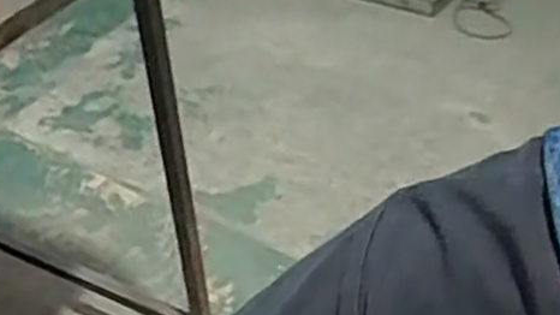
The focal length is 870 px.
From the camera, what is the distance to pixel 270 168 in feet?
6.275

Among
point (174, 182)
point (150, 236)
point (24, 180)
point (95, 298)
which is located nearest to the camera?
point (174, 182)

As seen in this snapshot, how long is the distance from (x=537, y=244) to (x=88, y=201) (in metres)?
1.665

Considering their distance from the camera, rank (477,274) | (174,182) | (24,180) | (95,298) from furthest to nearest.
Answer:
(24,180) → (95,298) → (174,182) → (477,274)

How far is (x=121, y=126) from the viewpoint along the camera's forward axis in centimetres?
203.0

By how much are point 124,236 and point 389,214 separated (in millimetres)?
1531

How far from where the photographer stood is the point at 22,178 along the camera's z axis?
6.361 ft

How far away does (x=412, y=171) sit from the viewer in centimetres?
176.8

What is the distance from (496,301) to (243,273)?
136.9 cm

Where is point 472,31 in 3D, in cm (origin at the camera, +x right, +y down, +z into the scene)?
(46.7, -30.6, 216.6)

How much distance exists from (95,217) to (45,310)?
0.239 meters

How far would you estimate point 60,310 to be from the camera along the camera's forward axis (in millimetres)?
1598

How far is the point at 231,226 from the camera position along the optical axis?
1.764 m

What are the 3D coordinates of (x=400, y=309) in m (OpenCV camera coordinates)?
(0.032, 0.040, 0.233)

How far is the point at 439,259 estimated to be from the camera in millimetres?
230

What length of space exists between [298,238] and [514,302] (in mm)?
1497

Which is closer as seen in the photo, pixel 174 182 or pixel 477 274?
pixel 477 274

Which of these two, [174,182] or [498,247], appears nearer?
[498,247]

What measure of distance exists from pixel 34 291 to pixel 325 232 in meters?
0.580

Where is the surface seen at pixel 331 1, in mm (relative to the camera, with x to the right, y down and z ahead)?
(134, -415, 2336)

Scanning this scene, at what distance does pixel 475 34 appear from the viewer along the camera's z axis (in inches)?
85.36

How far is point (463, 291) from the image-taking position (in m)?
0.221

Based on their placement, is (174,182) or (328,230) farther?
(328,230)
